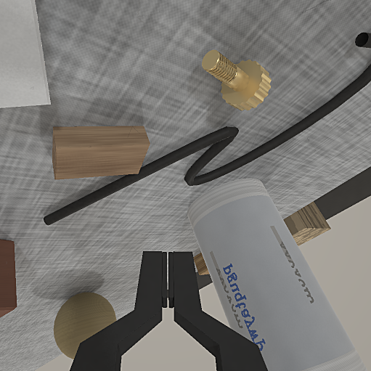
**Question:** Hey, is the hand aimed at the bottle to within about 40 mm? Answer yes or no.
**Answer:** No

**Question:** Say whether the arm needs to shift left or right to align with the ball.
**Answer:** Left

**Question:** How far to go forward till I'm level with the bottle in mm?
**Answer:** Around 14 mm

